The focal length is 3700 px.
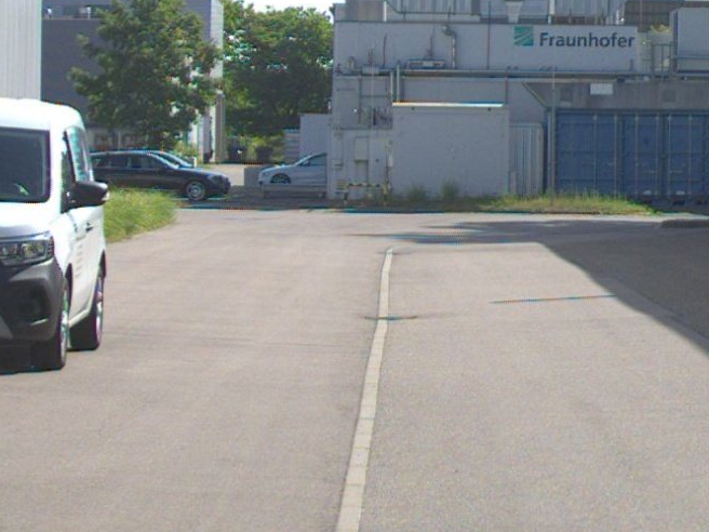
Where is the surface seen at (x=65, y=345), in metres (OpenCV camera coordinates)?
(-1.90, 0.52, 24.35)

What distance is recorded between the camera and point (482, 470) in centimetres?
1801

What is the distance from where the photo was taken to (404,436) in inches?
791

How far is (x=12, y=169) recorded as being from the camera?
26.1 metres

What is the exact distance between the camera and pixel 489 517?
1579 centimetres

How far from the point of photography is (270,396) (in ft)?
74.5

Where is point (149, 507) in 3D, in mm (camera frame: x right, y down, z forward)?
(-885, 1034, 16033)

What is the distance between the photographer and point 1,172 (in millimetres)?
26171

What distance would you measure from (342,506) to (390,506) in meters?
0.23

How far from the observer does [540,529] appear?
50.0ft

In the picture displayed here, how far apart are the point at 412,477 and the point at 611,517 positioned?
2.40m

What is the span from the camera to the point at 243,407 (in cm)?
2173

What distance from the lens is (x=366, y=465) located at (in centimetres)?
1848

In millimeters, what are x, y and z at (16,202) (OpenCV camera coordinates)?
(-2219, -413, 24350)

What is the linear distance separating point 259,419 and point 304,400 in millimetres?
1278
